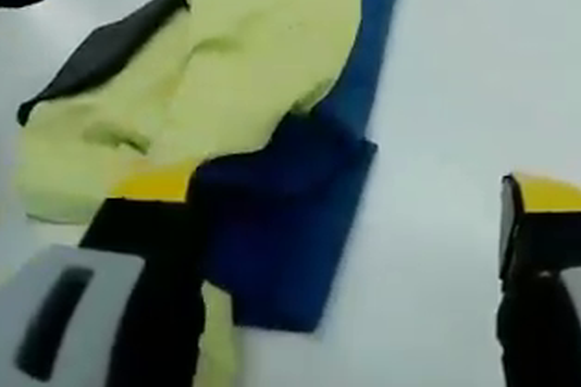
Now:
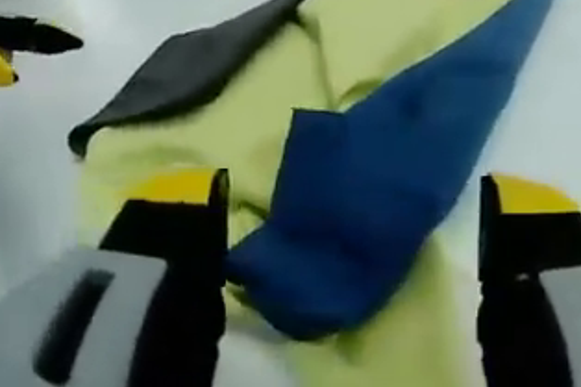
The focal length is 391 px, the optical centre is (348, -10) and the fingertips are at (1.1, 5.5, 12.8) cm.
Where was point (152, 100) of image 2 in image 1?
[74, 77]
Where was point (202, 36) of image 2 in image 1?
[116, 25]
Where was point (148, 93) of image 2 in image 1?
[73, 72]
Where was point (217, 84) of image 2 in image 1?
[121, 59]
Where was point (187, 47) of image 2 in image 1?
[104, 34]
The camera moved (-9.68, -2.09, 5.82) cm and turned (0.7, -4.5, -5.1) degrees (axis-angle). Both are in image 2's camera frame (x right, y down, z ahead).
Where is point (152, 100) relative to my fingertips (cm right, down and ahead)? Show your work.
In image 1: (74, 77)
Lens distortion: significant, but it mostly cancels in the depth
With the camera's turn undone = (74, 77) rotated by (-0.7, 4.5, 5.1) degrees = (111, 55)
Parallax in y = 55 − 100 = -45 px
Pixels from centre = 55 − (-10) = 65 px
Depth = (focal length × move down − pixels from centre × move ahead) / parallax = (391 × (-2.09) − 65 × 5.82) / (-45) = (-817.19 − 378.3) / (-45) = -1195.49 / (-45) = 26.6 cm
Right of the camera ≈ -15.0 cm
Down from the camera ≈ 8.5 cm
From the fingertips = (right, down, depth) − fingertips = (-15.0, 8.5, 26.6) − (1.1, 5.5, 12.8) = (-16.1, 3.0, 13.8) cm
Is that point where the fingertips would close? no
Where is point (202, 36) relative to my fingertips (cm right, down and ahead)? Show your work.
In image 1: (116, 25)
Lens distortion: too large to triangulate
Estimated depth ≈ 34.7 cm
Right of the camera ≈ -13.7 cm
Down from the camera ≈ 4.2 cm
From the fingertips = (right, down, depth) − fingertips = (-13.7, 4.2, 34.7) − (1.1, 5.5, 12.8) = (-14.8, -1.3, 21.9) cm
Is that point where the fingertips would close? no
